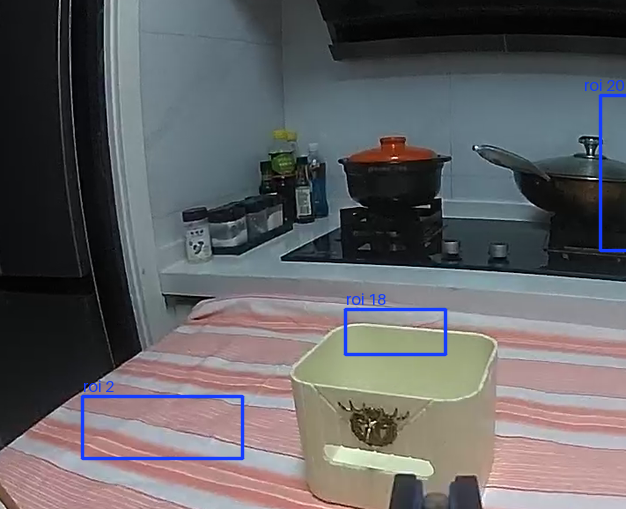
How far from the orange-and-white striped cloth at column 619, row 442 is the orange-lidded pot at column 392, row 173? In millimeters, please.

Going straight from the orange-lidded pot at column 392, row 173 to the orange-and-white striped cloth at column 619, row 442 covers 741 millimetres.

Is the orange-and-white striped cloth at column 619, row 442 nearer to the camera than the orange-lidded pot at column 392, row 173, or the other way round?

The nearer to the camera, of the orange-lidded pot at column 392, row 173 and the orange-and-white striped cloth at column 619, row 442, is the orange-and-white striped cloth.

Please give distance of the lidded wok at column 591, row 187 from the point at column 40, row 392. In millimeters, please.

Measured in 3D, the distance from the lidded wok at column 591, row 187 to the point at column 40, row 392 is 1482 millimetres.

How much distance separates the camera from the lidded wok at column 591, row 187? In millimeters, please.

The lidded wok at column 591, row 187 appears at a camera distance of 853 millimetres.

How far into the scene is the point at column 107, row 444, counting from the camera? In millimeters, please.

The picture puts the point at column 107, row 444 at a depth of 585 millimetres.

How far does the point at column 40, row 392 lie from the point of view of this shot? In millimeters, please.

The picture puts the point at column 40, row 392 at a depth of 1401 millimetres.

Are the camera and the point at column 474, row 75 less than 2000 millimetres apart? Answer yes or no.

Yes.

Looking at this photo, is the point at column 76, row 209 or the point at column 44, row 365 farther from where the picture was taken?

Measured from the camera, the farther of the point at column 76, row 209 and the point at column 44, row 365 is the point at column 44, row 365.

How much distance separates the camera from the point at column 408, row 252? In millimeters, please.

The point at column 408, row 252 sits 1031 millimetres from the camera.

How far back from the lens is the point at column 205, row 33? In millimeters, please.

The distance from the camera to the point at column 205, row 33 is 1193 millimetres.

